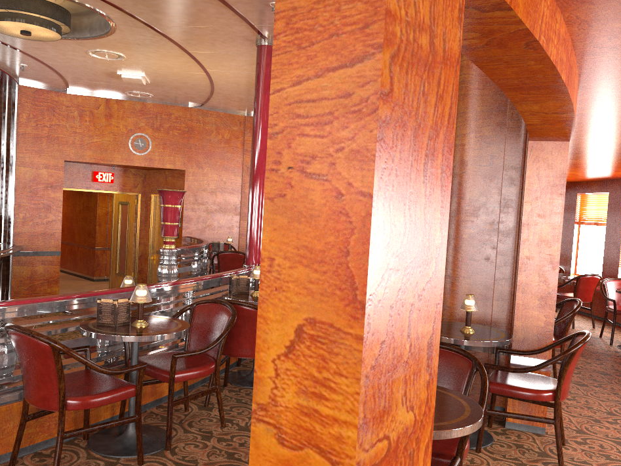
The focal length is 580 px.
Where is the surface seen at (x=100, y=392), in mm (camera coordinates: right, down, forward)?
(-1107, 840, 3053)

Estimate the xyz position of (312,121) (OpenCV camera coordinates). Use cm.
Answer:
(0, -22, 114)

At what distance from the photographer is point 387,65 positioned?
1.06m

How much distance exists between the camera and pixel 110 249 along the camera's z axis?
42.8 feet

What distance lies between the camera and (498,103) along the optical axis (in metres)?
4.46

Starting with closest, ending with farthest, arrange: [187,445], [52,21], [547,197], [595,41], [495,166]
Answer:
[595,41] → [187,445] → [547,197] → [495,166] → [52,21]

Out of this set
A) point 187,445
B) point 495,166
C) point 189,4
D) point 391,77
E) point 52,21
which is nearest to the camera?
point 391,77

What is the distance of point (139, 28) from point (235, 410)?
3977mm

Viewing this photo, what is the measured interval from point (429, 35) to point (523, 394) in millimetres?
2979

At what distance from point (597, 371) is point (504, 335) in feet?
9.09

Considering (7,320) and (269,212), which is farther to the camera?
(7,320)

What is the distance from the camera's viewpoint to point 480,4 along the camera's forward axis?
1.56 m

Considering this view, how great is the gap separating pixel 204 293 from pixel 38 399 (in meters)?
1.97

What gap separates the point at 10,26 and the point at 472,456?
18.0 ft

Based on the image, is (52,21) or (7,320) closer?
(7,320)

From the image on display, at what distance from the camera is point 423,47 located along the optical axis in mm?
1161

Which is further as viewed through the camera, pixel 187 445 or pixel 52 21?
pixel 52 21

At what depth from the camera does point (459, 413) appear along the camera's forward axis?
2.25m

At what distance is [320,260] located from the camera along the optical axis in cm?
112

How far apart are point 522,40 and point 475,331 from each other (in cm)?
248

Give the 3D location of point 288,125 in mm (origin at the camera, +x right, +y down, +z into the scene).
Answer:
(-43, -217, 1172)

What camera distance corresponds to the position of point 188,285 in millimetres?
4525

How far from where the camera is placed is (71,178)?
10320 millimetres
